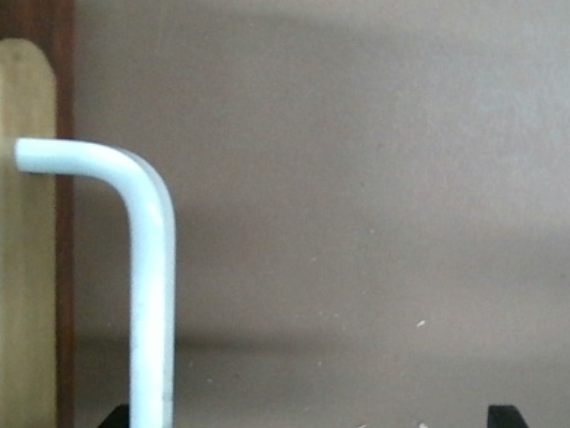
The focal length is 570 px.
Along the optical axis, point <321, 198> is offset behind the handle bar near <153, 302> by 157 millimetres.
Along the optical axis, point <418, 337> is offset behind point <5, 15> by 159 millimetres.
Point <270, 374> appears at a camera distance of 289 millimetres.
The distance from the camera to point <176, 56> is 278 millimetres.
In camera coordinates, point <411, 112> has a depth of 273 millimetres.
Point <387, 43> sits 271 millimetres from the camera.
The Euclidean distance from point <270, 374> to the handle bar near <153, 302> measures 179 millimetres.
